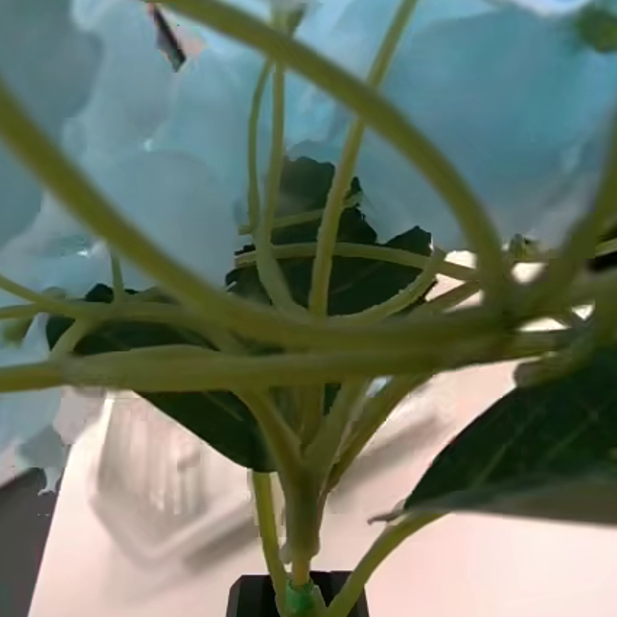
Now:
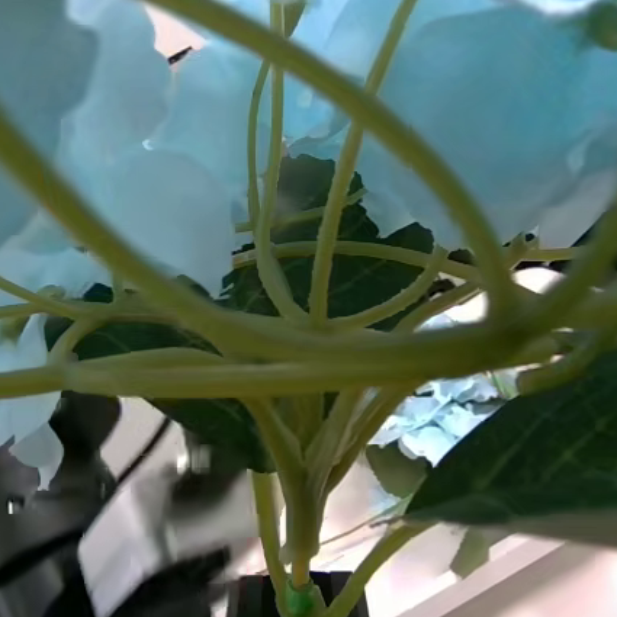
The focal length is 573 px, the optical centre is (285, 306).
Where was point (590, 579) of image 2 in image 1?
[422, 456]
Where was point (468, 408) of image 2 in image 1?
hidden
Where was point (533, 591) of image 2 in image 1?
[382, 467]
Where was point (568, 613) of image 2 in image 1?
[402, 480]
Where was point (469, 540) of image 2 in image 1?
hidden
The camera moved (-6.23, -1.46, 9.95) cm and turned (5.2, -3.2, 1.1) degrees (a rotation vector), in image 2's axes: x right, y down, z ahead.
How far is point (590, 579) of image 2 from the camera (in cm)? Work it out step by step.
Match in image 1: (422, 456)
Lens distortion: small
Without the rotation = (422, 456) rotated by (-5.2, 3.2, -1.1) degrees = (464, 513)
Parallax in x = 464 - 590 = -126 px
Pixels from centre = 464 - 285 = 179 px
Depth = (focal length × move right - pixels from centre × move ahead) / parallax = (573 × (-6.23) - 179 × 9.95) / (-126) = (-3569.79 - 1781.05) / (-126) = -5350.84 / (-126) = 42.5 cm
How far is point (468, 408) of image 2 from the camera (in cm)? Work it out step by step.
Match in image 1: hidden, so can't triangulate
Depth ≈ 47.2 cm
